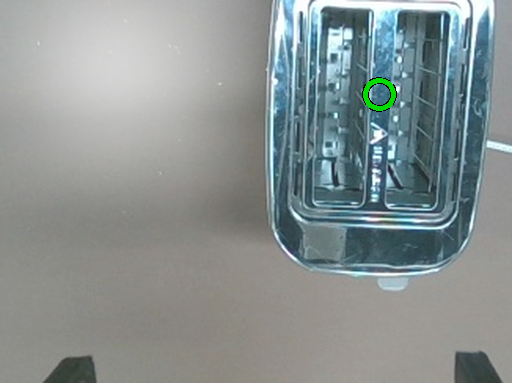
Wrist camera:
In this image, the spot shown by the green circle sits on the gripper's right.
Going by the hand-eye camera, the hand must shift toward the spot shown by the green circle up.
